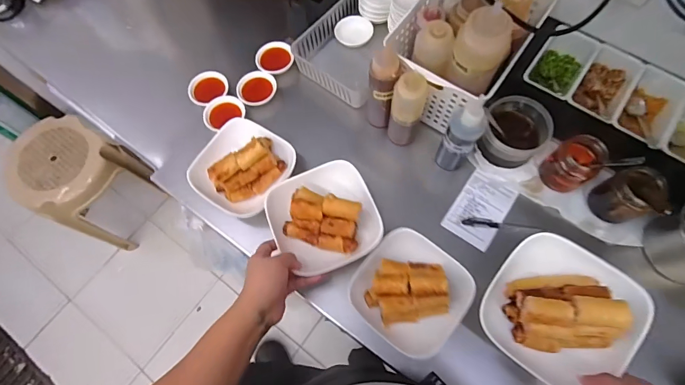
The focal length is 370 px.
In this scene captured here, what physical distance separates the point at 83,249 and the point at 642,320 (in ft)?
5.641

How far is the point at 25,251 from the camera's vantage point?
58.31 inches

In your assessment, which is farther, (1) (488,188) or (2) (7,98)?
(2) (7,98)

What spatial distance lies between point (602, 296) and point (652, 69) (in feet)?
1.414

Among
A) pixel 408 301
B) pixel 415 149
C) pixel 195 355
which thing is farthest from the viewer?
pixel 415 149

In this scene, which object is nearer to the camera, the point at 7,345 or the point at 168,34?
the point at 168,34

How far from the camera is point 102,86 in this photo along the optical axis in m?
1.089

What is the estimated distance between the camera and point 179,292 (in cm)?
151.2

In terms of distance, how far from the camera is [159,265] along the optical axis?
1504mm

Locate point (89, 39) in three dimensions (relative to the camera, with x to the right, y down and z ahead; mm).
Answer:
(-669, -403, 978)

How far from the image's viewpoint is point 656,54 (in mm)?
606

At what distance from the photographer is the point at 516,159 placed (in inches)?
22.60

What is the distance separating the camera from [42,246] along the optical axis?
1.463 m

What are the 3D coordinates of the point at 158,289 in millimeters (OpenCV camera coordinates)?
(-745, 392, 1495)

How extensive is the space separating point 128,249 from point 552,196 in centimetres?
150.1

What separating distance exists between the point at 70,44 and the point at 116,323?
101.8 centimetres

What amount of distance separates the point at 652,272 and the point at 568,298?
259 millimetres

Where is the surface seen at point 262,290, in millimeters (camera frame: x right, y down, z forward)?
(-93, 114, 434)

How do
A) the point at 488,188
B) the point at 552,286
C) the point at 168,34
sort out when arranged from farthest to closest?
the point at 168,34 > the point at 488,188 > the point at 552,286

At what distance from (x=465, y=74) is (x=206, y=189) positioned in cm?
42.8

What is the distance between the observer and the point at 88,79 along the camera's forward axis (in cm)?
105.4

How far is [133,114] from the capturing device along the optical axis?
1.193m

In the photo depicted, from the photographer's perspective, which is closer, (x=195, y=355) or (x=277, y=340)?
(x=195, y=355)
